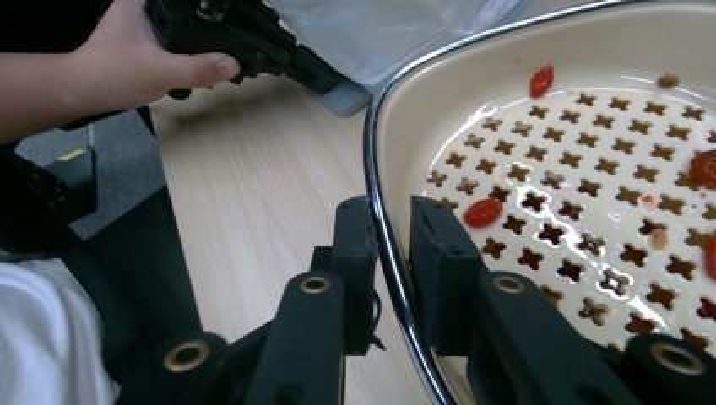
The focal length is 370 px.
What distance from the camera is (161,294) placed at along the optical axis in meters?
0.33

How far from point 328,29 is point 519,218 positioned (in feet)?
0.55

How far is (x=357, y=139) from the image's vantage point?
0.961 ft

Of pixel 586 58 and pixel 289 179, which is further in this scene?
pixel 289 179

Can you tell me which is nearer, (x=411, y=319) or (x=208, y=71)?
(x=411, y=319)

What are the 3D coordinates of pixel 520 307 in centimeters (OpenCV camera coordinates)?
(2.9, 1.9, 6.5)

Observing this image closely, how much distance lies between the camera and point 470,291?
0.08 m

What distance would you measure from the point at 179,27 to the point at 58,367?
230 mm

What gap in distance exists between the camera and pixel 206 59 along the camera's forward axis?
0.25 metres

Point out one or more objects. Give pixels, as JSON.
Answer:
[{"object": "strainer bowl", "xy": [591, 169]}]

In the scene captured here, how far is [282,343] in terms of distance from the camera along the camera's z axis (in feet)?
0.19

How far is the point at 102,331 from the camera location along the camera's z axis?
0.27m

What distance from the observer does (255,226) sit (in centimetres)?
26.6

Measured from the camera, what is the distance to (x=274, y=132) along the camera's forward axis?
0.32 m

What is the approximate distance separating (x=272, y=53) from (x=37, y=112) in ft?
0.58

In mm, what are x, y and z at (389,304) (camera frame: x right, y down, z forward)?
(19, 61, 217)

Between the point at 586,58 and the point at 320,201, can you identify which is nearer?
the point at 586,58

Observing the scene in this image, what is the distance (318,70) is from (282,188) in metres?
0.10
